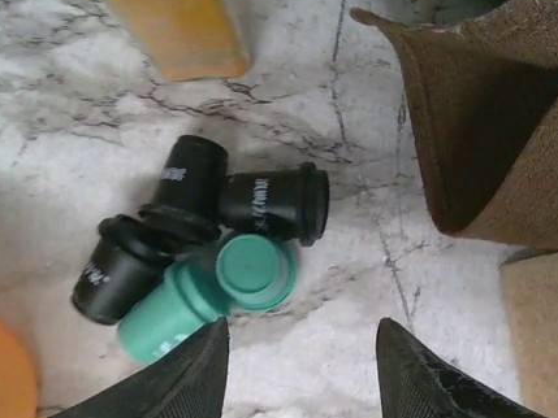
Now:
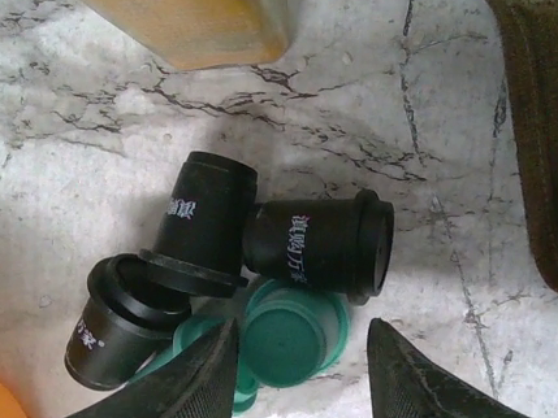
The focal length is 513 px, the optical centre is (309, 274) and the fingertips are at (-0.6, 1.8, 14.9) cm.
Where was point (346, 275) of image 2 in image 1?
[296, 224]
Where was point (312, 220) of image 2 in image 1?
[271, 181]
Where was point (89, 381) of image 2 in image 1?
[92, 315]
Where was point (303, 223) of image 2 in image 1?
[265, 183]
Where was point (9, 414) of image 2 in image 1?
[14, 359]
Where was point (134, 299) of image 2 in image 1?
[137, 240]
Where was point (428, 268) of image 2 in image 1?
[356, 226]
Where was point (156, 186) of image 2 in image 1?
[147, 168]
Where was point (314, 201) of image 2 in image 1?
[271, 172]
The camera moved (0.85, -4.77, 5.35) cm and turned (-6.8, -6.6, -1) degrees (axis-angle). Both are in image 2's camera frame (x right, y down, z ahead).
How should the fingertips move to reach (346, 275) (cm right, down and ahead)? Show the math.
In image 1: (296, 224)
Lens distortion: small
With the camera's turn undone = (296, 224) rotated by (6.8, 6.6, 1) degrees = (357, 161)
Parallax in y = 161 − 275 = -114 px
Pixels from centre = 161 − 274 = -113 px
Depth = (focal length × move down − pixels from centre × move ahead) / parallax = (513 × (-4.77) − (-113) × 5.35) / (-114) = (-2447.01 − (-604.55)) / (-114) = -1842.46 / (-114) = 16.2 cm
Right of the camera = (x − centre x) × depth / focal length = (346 − 309) × 16.2 / 513 = 1.2 cm
Down from the camera = (y − centre y) × depth / focal length = (275 − 274) × 16.2 / 513 = 0.0 cm
From the fingertips = (right, down, depth) − fingertips = (1.2, 0.0, 16.2) − (-0.6, 1.8, 14.9) = (1.8, -1.8, 1.3) cm
Would closing now pinch that exact spot? no
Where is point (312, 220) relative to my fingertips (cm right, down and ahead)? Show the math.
In image 1: (271, 181)
Lens distortion: small
With the camera's turn undone = (271, 181) rotated by (6.8, 6.6, 1) degrees = (332, 116)
Parallax in y = 116 − 220 = -104 px
Pixels from centre = 116 − 274 = -158 px
Depth = (focal length × move down − pixels from centre × move ahead) / parallax = (513 × (-4.77) − (-158) × 5.35) / (-104) = (-2447.01 − (-845.3)) / (-104) = -1601.71 / (-104) = 15.4 cm
Right of the camera = (x − centre x) × depth / focal length = (312 − 309) × 15.4 / 513 = 0.1 cm
Down from the camera = (y − centre y) × depth / focal length = (220 − 274) × 15.4 / 513 = -1.6 cm
From the fingertips = (right, down, depth) − fingertips = (0.1, -1.6, 15.4) − (-0.6, 1.8, 14.9) = (0.7, -3.4, 0.5) cm
Would closing now pinch that exact spot? no
